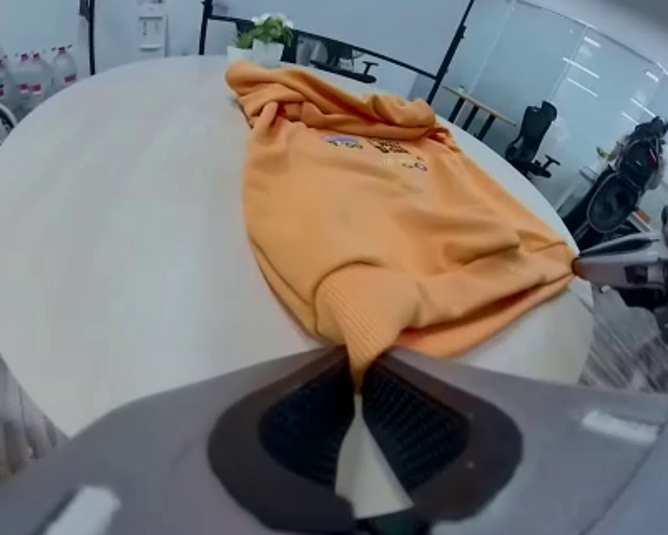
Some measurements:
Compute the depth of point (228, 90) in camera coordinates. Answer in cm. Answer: ~35.3 centimetres
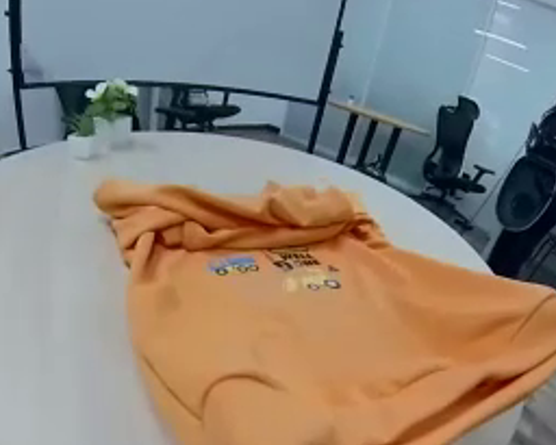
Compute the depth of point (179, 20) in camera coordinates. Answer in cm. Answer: ~112.0 centimetres
